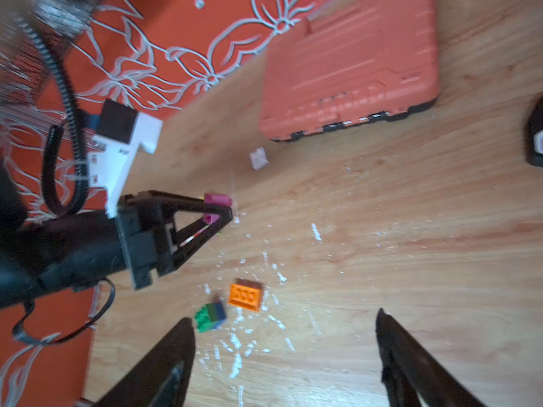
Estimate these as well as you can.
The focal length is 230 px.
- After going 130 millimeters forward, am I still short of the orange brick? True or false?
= true
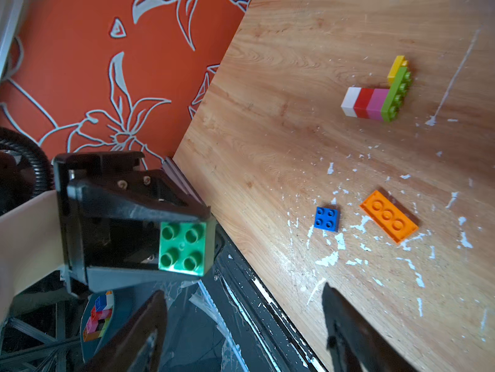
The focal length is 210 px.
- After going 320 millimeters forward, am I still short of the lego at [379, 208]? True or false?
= false
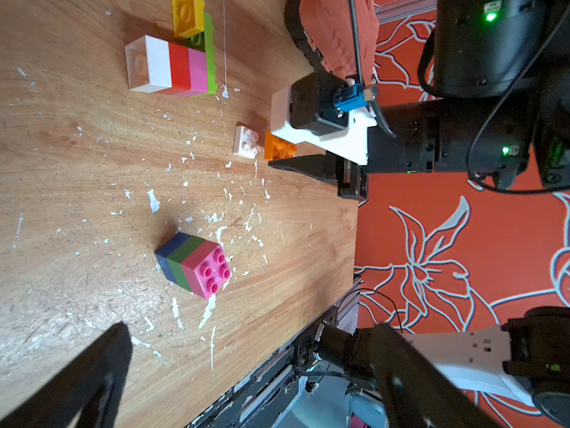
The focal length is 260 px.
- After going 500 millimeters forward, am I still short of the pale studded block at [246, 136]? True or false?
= false
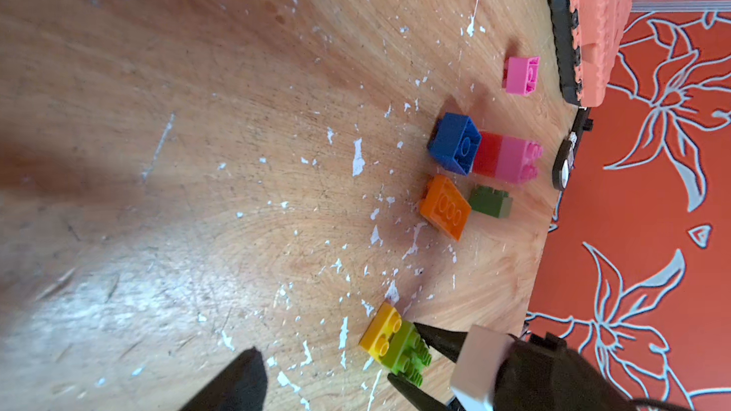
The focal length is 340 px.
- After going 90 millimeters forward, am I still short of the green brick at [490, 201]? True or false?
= true
